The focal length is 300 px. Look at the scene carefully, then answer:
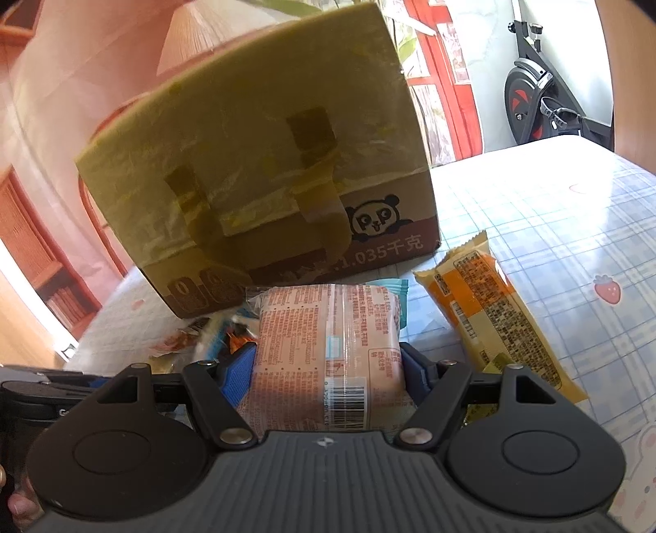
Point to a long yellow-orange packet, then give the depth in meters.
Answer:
(488, 312), 0.145 meters

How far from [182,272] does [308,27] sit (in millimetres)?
245

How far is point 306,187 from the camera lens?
0.663 ft

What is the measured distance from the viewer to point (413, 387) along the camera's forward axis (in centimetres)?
10.1

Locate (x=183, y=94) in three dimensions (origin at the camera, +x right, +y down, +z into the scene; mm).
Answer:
(-104, -131, 183)

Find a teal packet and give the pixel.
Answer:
(396, 289)

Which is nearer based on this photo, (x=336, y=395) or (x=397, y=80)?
(x=336, y=395)

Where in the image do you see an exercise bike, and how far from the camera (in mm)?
(541, 111), 660 mm

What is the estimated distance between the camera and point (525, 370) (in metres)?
0.077

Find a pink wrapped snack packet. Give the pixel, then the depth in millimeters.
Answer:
(328, 324), 128 millimeters

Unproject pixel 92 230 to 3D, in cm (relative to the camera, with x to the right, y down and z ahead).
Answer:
(-53.3, -9.6, 55.5)

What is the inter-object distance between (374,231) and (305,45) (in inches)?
6.18

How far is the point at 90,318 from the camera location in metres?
0.648

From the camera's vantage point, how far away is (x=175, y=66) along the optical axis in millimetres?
429

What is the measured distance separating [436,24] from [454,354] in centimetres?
66.0

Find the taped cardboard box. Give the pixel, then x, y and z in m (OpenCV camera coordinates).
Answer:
(267, 172), at (-0.043, -0.075, 0.222)

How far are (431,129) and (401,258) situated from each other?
0.448m

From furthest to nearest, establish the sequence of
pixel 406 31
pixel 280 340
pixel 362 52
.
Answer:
1. pixel 406 31
2. pixel 362 52
3. pixel 280 340

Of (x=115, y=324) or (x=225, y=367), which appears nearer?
(x=225, y=367)

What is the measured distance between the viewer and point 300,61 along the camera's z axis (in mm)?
173

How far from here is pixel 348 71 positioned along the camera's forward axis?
0.177 metres

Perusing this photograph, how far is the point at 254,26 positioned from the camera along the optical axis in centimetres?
42.1
